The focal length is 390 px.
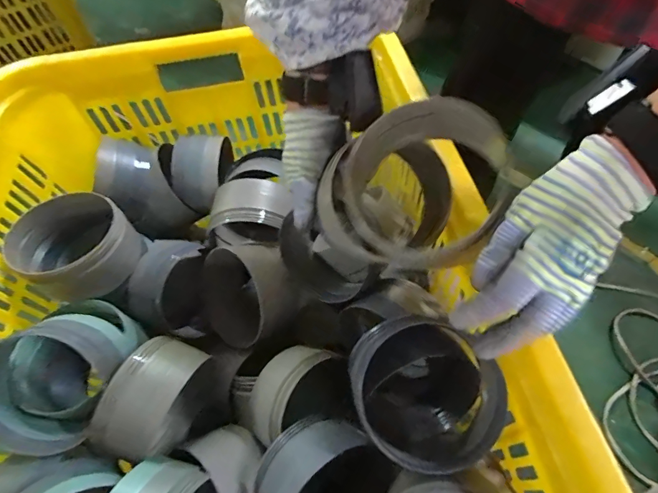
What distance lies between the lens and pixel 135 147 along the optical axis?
24.41 inches

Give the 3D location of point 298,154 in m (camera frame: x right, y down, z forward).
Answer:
(-0.029, -0.093, 0.390)

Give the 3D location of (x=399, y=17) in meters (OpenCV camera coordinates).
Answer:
(0.066, -0.211, 0.354)

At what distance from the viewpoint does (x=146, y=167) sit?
63.2 centimetres

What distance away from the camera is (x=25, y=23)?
3.574 feet

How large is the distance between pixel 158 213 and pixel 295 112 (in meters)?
0.38

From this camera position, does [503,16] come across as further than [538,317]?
Yes

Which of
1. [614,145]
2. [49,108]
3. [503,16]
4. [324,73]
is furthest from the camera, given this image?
[49,108]

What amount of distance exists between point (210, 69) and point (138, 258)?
0.31 m

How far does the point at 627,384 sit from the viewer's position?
0.65 m

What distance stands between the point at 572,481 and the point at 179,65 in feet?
2.26

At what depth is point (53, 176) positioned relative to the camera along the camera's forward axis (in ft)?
2.04

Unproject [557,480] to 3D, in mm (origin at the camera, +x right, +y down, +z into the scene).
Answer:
(177, 181, 289)

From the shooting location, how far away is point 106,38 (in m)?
1.31

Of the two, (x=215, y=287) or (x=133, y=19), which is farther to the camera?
(x=133, y=19)

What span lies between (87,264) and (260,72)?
0.38 meters

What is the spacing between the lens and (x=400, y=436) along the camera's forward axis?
0.46 metres

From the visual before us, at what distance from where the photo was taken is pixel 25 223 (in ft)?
1.77

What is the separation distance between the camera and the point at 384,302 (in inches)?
18.07

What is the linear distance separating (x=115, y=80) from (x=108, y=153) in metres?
0.11

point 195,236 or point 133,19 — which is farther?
point 133,19

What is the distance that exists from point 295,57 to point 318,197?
130 millimetres

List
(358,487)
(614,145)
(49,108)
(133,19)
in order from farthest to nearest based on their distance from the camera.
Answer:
(133,19) > (49,108) > (358,487) > (614,145)
